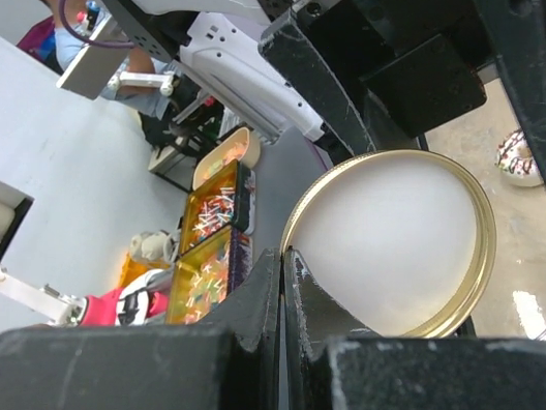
Measured from the camera, the round gold lid at <394, 247> is 6 inches away.
The Euclidean distance from the round gold lid at <394, 247> to the point at <47, 183> measures 87 inches.
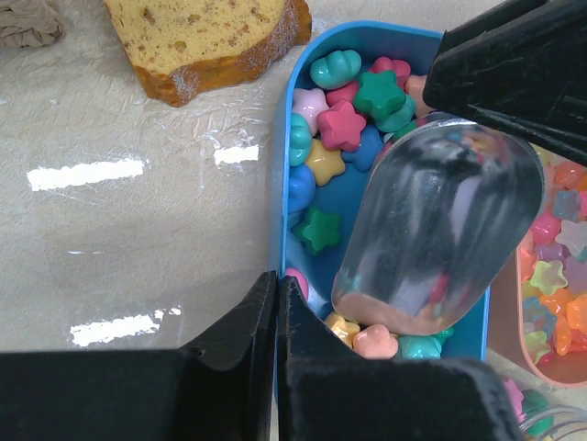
Measured from the camera, the blue oval tray at <280, 175> is 6 inches away.
The Euclidean distance from the blue oval tray at <280, 175> to the point at <474, 301> measures 4 inches.
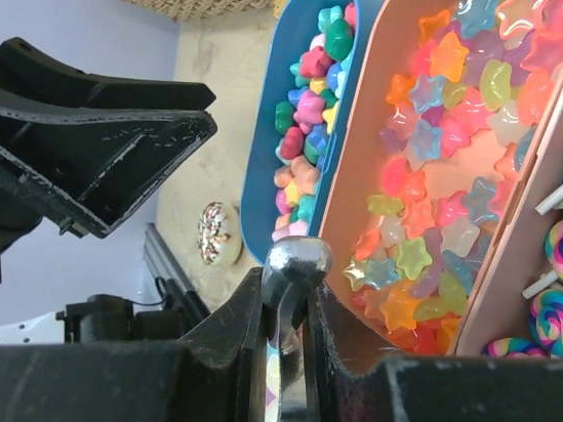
Measured from the camera, the point at <276, 286> is 4 inches away.
The Euclidean distance from the scoop at <297, 267> to the sprinkled round cookie at <215, 233> measures 13 inches.
